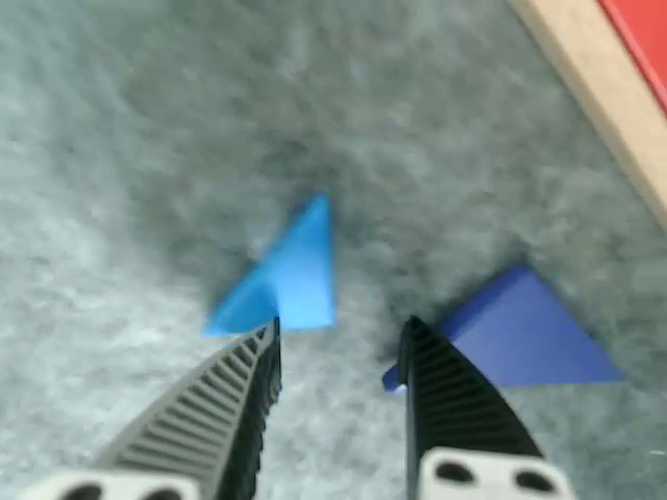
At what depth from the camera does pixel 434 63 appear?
0.342ft

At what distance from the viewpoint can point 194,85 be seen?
10.6cm

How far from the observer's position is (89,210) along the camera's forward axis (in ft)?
0.393

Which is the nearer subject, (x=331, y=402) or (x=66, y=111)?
(x=66, y=111)

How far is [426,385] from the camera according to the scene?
97mm

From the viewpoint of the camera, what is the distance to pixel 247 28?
0.329ft

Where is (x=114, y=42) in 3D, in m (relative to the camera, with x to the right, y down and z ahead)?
(-0.044, -0.043, 0.101)

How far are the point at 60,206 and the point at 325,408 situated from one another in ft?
0.328

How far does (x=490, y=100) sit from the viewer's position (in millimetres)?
108

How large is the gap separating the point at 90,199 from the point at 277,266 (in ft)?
0.162

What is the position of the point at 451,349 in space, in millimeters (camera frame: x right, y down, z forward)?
(30, 24, 109)

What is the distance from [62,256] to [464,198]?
0.105m

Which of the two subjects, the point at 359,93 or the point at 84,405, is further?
the point at 84,405

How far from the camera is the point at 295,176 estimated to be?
11.6 centimetres

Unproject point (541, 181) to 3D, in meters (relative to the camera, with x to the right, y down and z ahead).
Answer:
(0.054, -0.015, 0.118)

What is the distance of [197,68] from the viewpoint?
105mm

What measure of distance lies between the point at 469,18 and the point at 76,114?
3.51 inches

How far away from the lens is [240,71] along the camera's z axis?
0.105 meters

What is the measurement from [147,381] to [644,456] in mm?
162

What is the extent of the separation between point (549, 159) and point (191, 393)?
3.84 inches

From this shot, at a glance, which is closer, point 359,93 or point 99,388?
point 359,93
